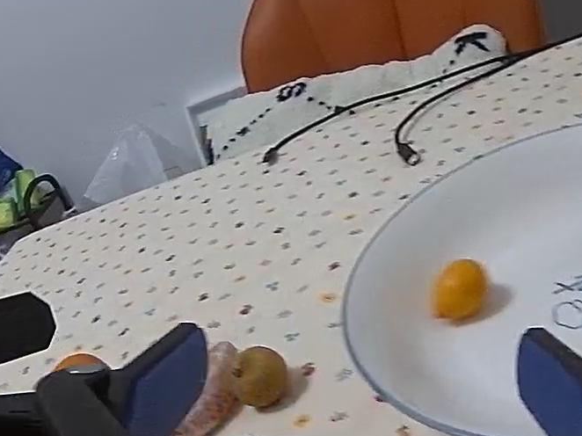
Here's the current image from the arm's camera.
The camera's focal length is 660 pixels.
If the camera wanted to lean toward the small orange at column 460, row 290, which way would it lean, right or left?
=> right
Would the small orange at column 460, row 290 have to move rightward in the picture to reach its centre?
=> no
